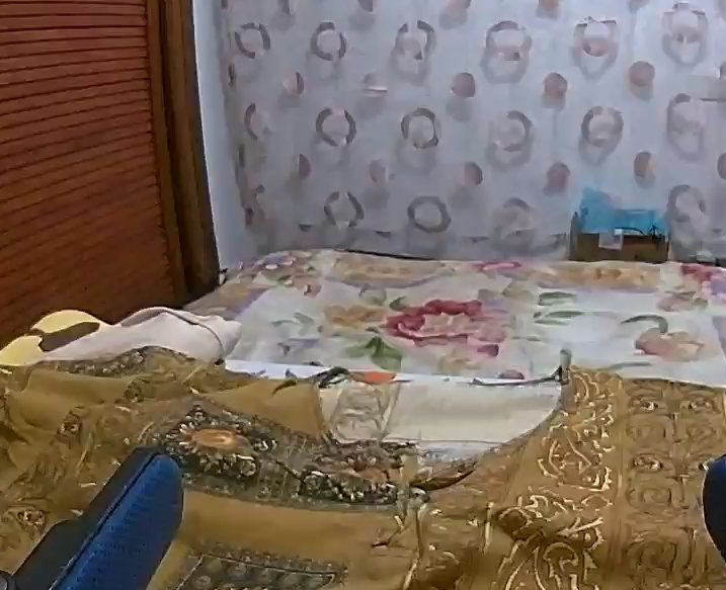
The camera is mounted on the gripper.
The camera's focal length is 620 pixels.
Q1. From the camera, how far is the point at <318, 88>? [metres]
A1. That's 2.196 metres.

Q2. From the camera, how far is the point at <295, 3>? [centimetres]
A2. I'd estimate 211.3 centimetres.

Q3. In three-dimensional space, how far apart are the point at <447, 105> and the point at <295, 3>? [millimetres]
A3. Roughly 684 millimetres in a straight line.

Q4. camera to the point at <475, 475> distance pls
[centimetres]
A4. 38.3 centimetres from the camera.

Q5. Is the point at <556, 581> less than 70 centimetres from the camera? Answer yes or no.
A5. yes

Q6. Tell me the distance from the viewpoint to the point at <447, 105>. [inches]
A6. It's 81.8 inches away.

